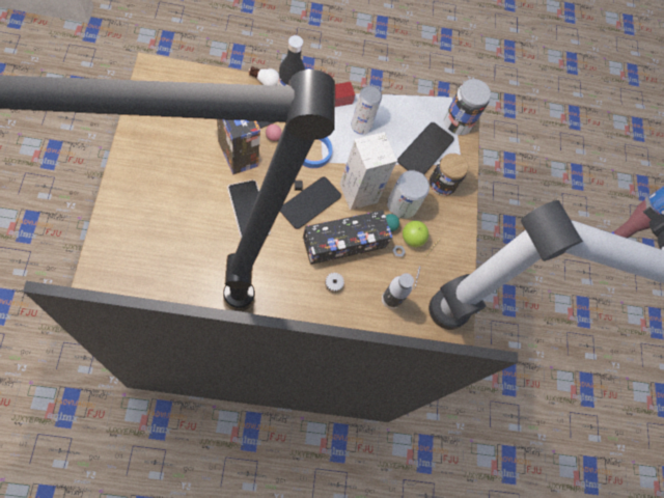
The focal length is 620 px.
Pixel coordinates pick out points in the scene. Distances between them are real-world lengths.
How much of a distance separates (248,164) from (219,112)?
0.759 meters

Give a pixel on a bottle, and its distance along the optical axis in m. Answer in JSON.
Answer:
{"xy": [397, 291], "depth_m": 1.285}

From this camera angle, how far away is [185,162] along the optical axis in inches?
56.76

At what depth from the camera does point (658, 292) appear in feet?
8.203

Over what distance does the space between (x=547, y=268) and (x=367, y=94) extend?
4.513ft

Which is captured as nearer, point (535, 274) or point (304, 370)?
point (304, 370)

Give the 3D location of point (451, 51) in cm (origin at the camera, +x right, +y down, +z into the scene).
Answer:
(54.4, -89.8, 280.4)

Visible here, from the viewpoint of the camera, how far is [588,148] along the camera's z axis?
2712mm

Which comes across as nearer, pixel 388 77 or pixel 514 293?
pixel 514 293

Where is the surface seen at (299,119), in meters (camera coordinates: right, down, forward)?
(-0.034, -0.136, 0.650)

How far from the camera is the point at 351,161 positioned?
4.425 ft

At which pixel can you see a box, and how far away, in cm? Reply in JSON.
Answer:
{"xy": [347, 237], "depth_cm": 135.6}

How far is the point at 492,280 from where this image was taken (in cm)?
115.8

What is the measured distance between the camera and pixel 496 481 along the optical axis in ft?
7.015

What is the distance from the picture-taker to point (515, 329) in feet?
7.723

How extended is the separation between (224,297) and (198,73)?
23.49 inches

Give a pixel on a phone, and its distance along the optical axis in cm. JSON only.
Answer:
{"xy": [310, 202], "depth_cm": 144.0}

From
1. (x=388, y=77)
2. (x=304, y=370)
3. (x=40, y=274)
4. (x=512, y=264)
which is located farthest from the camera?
(x=388, y=77)

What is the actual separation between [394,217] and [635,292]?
153.6 centimetres

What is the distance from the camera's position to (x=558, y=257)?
2.493 meters
